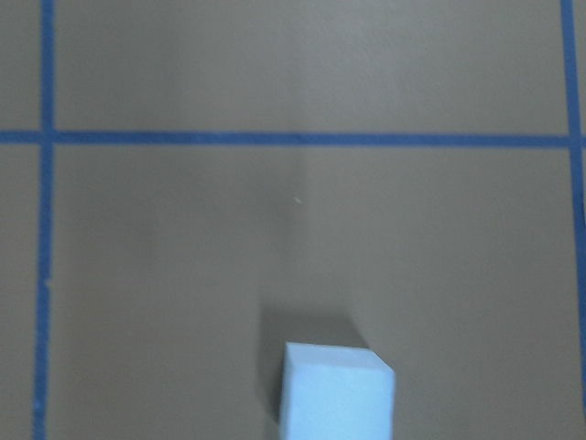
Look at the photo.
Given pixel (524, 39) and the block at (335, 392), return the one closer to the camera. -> It looks like the block at (335, 392) is nearer.
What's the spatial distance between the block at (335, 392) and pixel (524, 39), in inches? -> Close to 11.7 inches.
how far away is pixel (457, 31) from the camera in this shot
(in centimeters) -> Estimated at 32.6 centimeters.
